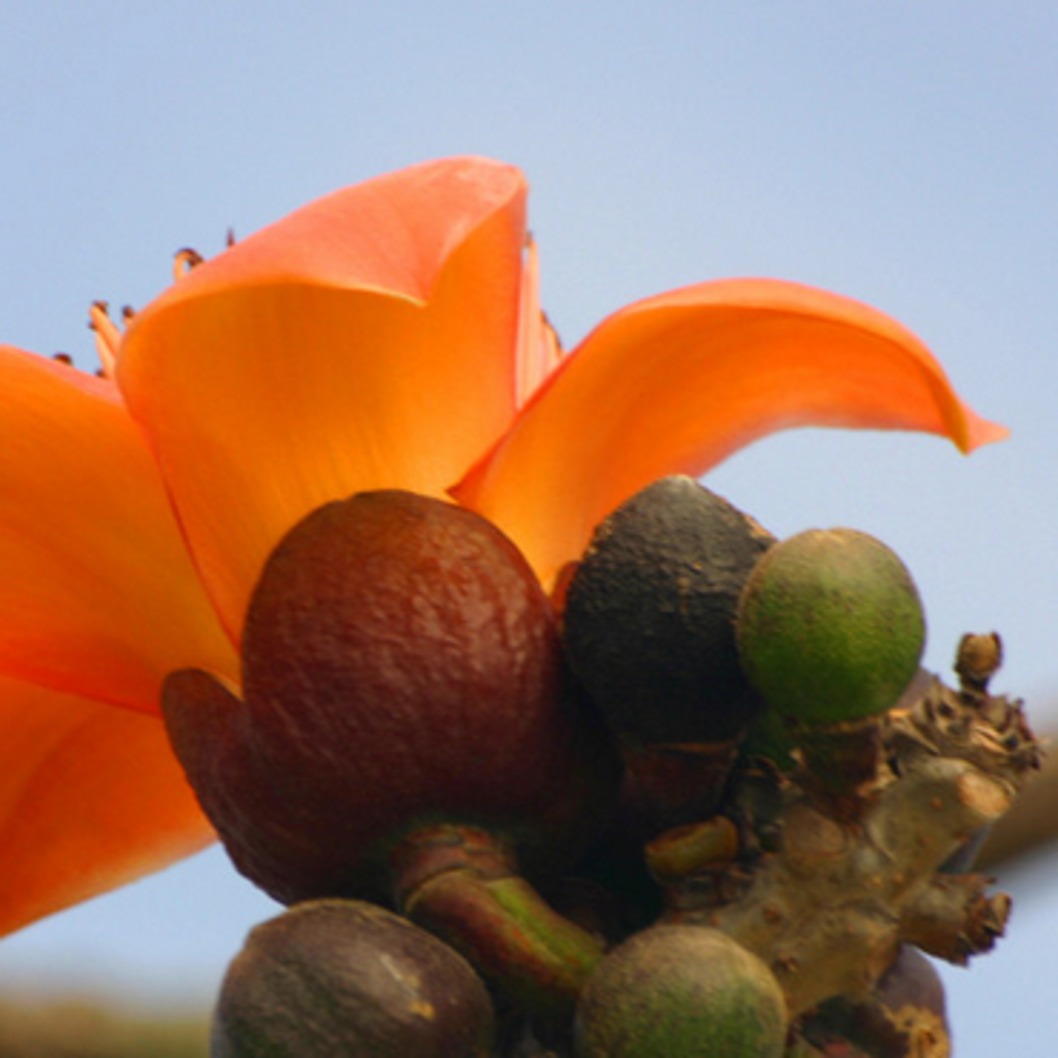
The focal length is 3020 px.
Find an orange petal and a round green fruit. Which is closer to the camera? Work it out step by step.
Orange petal: pixel (701, 401), depth ≈ 28.2 cm
Round green fruit: pixel (830, 627), depth ≈ 24.0 cm
Comparison: 24.0 < 28.2
Answer: round green fruit
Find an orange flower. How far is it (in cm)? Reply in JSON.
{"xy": [215, 476], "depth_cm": 26.5}
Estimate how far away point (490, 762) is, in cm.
25.2
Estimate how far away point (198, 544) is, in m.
0.269
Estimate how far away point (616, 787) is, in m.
0.260
